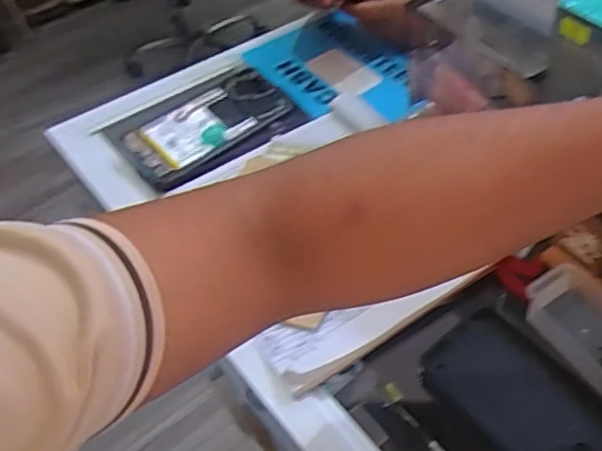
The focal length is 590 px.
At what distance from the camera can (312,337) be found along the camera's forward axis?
45.5 centimetres

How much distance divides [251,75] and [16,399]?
471 millimetres

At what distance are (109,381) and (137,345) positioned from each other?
1.5 centimetres

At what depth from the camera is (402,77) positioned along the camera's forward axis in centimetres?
66.0

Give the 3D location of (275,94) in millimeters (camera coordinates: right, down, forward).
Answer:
(-22, -133, 629)

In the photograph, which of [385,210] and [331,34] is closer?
[385,210]

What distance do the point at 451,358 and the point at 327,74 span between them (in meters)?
0.40

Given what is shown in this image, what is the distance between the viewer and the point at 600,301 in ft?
1.40

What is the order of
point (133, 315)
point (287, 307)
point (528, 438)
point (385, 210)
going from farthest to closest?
point (528, 438) → point (287, 307) → point (385, 210) → point (133, 315)

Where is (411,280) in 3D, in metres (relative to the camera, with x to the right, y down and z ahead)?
(0.057, 0.029, 0.298)

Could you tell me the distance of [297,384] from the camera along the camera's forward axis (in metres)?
0.43

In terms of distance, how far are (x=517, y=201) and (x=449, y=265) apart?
0.168 ft

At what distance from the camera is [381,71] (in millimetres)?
660

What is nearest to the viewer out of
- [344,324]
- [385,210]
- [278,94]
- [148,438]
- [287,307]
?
[385,210]

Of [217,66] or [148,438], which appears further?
[148,438]

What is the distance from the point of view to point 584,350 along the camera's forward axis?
0.41 m

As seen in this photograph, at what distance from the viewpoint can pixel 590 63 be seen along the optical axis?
1.233 ft

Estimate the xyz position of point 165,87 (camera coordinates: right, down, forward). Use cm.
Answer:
(-13.5, -14.5, 67.7)

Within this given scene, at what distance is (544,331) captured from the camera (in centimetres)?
43.2

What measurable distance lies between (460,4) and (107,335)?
0.40 metres

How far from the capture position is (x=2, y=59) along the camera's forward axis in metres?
2.18

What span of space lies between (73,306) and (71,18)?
2159 mm

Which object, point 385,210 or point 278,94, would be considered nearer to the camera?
point 385,210
